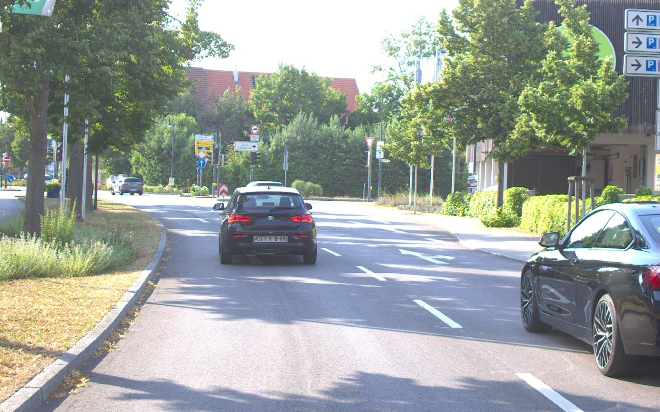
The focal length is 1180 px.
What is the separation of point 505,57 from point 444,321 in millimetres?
26709

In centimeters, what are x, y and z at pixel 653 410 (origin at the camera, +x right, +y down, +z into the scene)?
(223, 142, 805)

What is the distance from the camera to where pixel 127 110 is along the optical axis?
1402 inches

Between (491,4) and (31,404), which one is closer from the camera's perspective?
(31,404)

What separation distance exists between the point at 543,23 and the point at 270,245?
21370 mm

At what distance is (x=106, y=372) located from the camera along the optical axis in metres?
9.66

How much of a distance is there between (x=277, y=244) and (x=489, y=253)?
677 centimetres

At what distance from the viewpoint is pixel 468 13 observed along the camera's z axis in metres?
38.0

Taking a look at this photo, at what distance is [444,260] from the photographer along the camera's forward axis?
23310mm

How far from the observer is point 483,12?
3807 cm

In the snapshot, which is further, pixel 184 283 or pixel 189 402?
pixel 184 283

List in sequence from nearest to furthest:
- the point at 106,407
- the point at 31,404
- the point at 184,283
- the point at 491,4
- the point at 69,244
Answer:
the point at 31,404 → the point at 106,407 → the point at 184,283 → the point at 69,244 → the point at 491,4

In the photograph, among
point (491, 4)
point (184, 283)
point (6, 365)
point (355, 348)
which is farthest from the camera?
point (491, 4)

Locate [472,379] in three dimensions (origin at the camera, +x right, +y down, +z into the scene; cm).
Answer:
(115, 140, 934)

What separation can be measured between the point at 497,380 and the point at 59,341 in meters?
3.90

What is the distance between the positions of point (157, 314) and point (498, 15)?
1010 inches

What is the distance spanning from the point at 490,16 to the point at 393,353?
28.1 metres

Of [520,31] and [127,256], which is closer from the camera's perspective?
[127,256]

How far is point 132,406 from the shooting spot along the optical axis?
26.5ft

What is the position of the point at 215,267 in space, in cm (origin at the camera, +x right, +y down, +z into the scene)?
(-197, 115, 2061)

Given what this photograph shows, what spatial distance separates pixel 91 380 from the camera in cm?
896

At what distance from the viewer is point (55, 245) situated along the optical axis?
18.7 metres

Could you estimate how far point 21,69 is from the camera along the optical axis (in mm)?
19221
